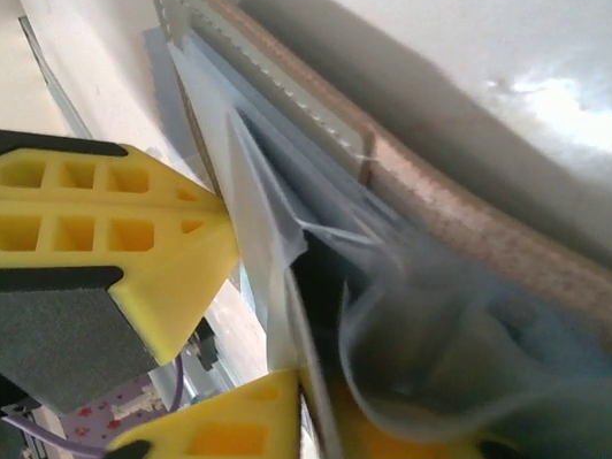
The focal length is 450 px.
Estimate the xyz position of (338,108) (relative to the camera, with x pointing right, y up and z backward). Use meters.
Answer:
(0.004, 0.016, -0.059)

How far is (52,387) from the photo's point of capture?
4.47 inches

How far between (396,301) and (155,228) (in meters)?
0.069

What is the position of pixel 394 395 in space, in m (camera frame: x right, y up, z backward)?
(0.015, -0.028, -0.076)

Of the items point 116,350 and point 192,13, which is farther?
point 116,350

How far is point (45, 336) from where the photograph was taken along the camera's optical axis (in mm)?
100

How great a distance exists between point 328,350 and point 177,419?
0.089 ft

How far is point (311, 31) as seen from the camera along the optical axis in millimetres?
63

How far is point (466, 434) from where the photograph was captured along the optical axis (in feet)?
0.214

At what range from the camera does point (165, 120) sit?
15.4cm

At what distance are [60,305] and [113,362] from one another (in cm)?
2.7

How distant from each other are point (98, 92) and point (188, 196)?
0.175m

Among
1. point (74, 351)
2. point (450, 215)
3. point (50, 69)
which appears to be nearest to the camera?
point (450, 215)

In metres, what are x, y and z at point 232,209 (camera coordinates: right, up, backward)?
(-0.017, 0.005, -0.107)

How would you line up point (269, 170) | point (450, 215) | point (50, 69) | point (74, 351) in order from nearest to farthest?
point (450, 215)
point (269, 170)
point (74, 351)
point (50, 69)

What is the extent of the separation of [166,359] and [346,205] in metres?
0.082

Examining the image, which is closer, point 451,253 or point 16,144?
point 451,253

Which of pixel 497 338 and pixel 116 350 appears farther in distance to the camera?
pixel 116 350

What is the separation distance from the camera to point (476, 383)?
0.208 ft

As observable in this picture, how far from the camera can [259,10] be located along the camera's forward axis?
72mm

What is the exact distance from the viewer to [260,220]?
8.2 cm

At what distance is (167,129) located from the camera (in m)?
0.157

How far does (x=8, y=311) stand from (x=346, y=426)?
7.1 centimetres
